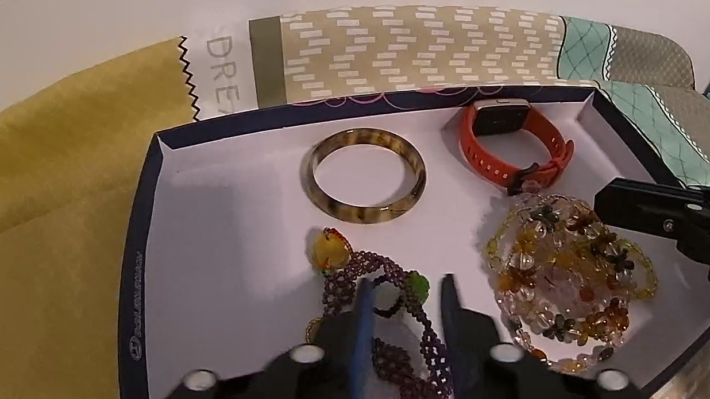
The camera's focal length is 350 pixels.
**Question:** Hey, can you tell me whether the tray at pixel (222, 290) is closer to the camera or farther from it than the orange watch?
[A] farther
[B] closer
**Answer:** B

**Question:** Which way, up or down in the image, would the orange watch have to slide to end up at the tray at pixel (222, 290)?
[A] up
[B] down
**Answer:** B

**Question:** Pretend the robot grabs the tray at pixel (222, 290) and brings it to the orange watch. Does the gripper carry it left or right in the frame?
[A] right
[B] left
**Answer:** A

**Question:** Does the orange watch measure narrower than 1.7 inches?
[A] Yes
[B] No
**Answer:** B

